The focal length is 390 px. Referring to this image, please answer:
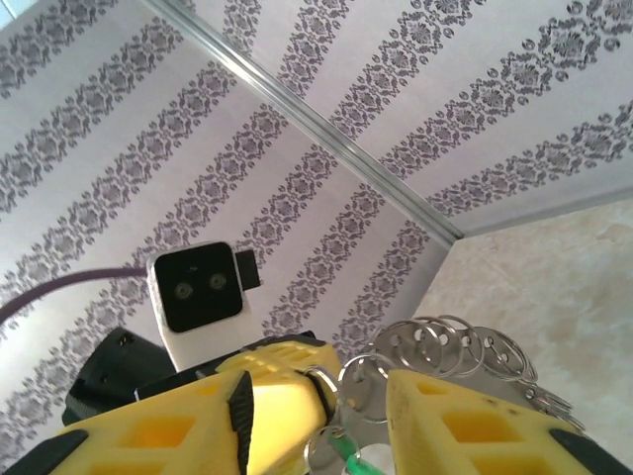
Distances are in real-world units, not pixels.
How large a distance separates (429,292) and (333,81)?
451mm

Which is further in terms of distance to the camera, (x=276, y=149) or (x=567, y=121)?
(x=276, y=149)

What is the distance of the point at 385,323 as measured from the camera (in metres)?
0.82

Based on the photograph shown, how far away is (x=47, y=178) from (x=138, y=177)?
0.15 meters

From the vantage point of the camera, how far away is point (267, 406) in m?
0.13

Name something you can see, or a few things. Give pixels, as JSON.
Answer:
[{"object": "green key", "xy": [346, 454]}]

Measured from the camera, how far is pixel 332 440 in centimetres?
13.7

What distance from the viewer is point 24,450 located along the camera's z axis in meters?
0.62

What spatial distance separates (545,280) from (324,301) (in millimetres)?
406

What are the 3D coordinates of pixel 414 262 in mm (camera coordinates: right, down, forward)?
(218, 47, 866)

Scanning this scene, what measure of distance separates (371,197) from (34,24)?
72.5 cm

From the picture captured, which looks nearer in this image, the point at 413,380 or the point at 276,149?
the point at 413,380

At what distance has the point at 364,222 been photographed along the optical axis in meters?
0.85

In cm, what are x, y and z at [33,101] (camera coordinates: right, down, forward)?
(-51.1, -25.3, 69.3)

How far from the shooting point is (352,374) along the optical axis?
0.14 metres

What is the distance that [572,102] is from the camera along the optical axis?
0.48m

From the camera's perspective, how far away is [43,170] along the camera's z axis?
68.4 cm

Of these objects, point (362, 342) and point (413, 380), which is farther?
point (362, 342)
